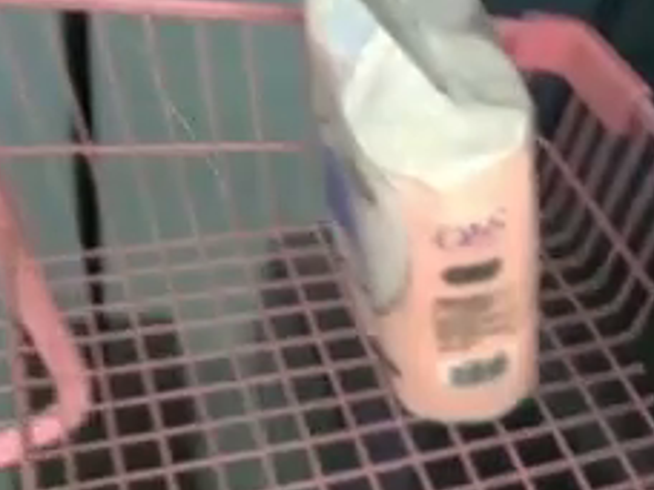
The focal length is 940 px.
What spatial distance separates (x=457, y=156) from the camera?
0.370m

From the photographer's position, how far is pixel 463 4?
0.437 metres

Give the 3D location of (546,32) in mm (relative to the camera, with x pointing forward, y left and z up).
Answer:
(572, -123, 119)

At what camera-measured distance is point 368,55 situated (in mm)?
406

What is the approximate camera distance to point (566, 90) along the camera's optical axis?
0.611 m

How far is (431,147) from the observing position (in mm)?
370

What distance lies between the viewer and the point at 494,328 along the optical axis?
1.469ft

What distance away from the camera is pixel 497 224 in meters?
0.398

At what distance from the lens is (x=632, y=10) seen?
62.8 centimetres

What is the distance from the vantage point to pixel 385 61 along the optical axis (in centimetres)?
39.7
